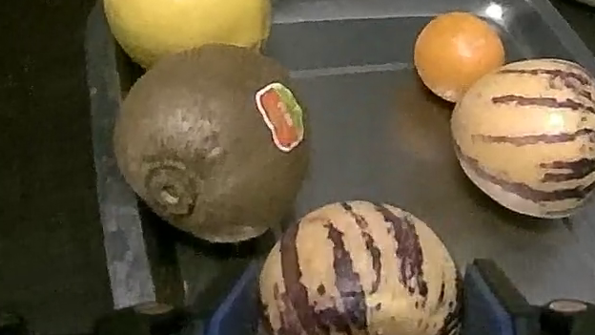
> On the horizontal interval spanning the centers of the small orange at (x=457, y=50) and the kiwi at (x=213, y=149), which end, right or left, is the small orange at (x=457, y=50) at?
right
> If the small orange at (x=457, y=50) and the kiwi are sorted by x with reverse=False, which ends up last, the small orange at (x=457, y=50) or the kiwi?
the small orange
